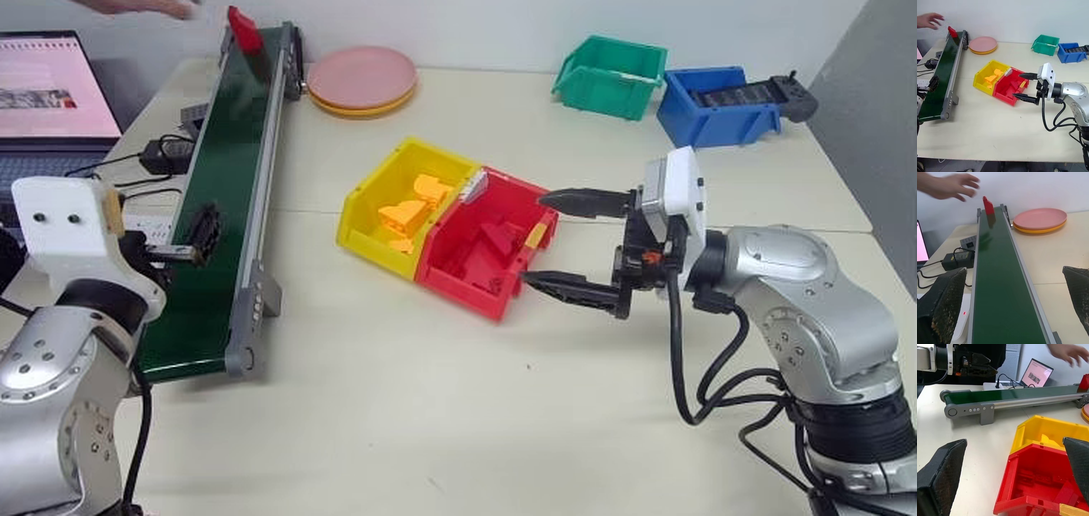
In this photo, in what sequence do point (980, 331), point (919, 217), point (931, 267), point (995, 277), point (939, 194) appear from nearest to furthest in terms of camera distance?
point (980, 331), point (995, 277), point (939, 194), point (931, 267), point (919, 217)

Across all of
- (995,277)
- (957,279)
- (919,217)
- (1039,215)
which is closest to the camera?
(957,279)

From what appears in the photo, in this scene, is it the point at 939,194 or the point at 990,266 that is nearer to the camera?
the point at 990,266

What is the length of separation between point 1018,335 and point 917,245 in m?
0.806

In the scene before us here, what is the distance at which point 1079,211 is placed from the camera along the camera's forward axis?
2.043ft

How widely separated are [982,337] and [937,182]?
38.3 centimetres

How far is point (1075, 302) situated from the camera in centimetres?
8.5

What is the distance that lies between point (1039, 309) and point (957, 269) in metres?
0.130

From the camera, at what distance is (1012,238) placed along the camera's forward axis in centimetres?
35.9

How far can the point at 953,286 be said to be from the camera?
76 millimetres

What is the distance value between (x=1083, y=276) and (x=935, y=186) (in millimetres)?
415

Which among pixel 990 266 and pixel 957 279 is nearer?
pixel 957 279

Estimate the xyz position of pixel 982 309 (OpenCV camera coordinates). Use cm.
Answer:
(-2.8, 7.1, 19.7)

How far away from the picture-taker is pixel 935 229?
0.762m

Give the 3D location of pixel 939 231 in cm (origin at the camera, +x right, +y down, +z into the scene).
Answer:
(-34.7, -14.3, 76.8)

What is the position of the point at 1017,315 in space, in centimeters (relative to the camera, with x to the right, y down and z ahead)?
(1.8, 7.3, 17.9)

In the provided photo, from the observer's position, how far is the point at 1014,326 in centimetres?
16.7

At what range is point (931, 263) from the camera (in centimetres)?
48.8

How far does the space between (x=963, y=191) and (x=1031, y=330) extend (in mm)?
382

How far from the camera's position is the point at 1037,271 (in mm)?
341

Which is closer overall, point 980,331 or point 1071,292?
point 1071,292

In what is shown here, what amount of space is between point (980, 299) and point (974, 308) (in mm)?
17

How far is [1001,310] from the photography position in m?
0.190
